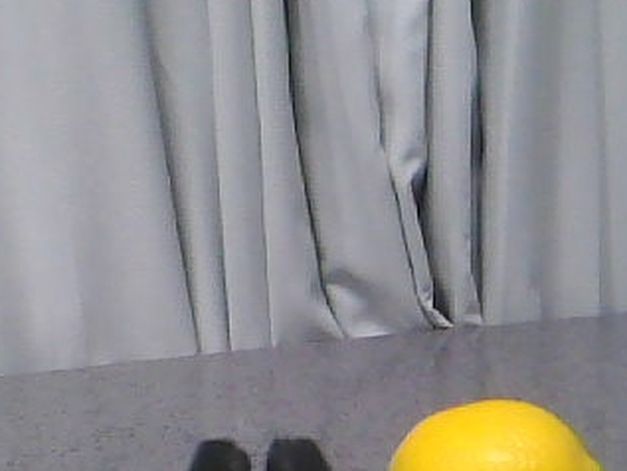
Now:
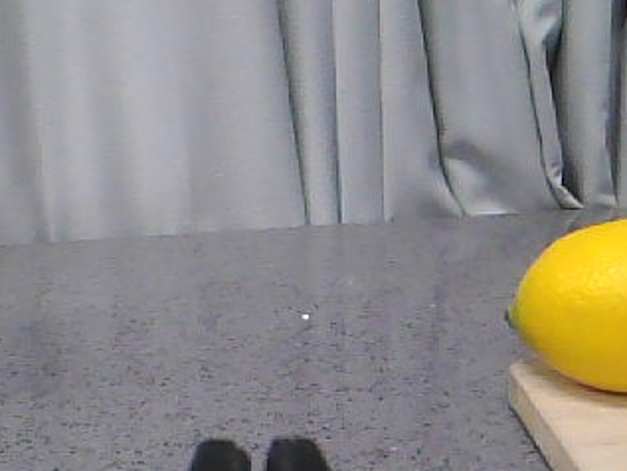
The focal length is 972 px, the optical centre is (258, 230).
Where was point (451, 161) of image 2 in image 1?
[333, 287]
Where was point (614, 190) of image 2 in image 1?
[480, 310]
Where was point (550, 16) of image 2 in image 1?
[416, 159]
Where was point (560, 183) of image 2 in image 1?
[431, 305]
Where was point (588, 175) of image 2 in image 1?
[456, 297]
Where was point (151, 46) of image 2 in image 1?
[42, 190]
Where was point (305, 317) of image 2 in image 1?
hidden
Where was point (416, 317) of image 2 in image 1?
hidden
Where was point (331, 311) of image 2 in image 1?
hidden
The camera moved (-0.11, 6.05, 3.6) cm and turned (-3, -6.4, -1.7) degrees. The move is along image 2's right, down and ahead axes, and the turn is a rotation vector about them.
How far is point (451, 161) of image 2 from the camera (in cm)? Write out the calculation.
In image 1: (333, 287)
Lens distortion: small
Corrected for the turn = (333, 287) rotated by (3, 6.4, 1.7) degrees = (442, 240)
Disparity in y = 240 - 161 = 79 px
Pixels from centre = 240 - 230 = 10 px
Depth = (focal length * move down - pixels from centre * move ahead) / disparity = (972 * 6.05 - 10 * 3.6) / 79 = (5880.6 - 36) / 79 = 5844.6 / 79 = 74.0 cm
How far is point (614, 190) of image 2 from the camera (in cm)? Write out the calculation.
In image 1: (480, 310)
Lens distortion: small
Corrected for the turn = (480, 310) rotated by (3, 6.4, 1.7) degrees = (595, 269)
Disparity in y = 269 - 190 = 79 px
Pixels from centre = 269 - 230 = 39 px
Depth = (focal length * move down - pixels from centre * move ahead) / disparity = (972 * 6.05 - 39 * 3.6) / 79 = (5880.6 - 140.4) / 79 = 5740.2 / 79 = 72.7 cm
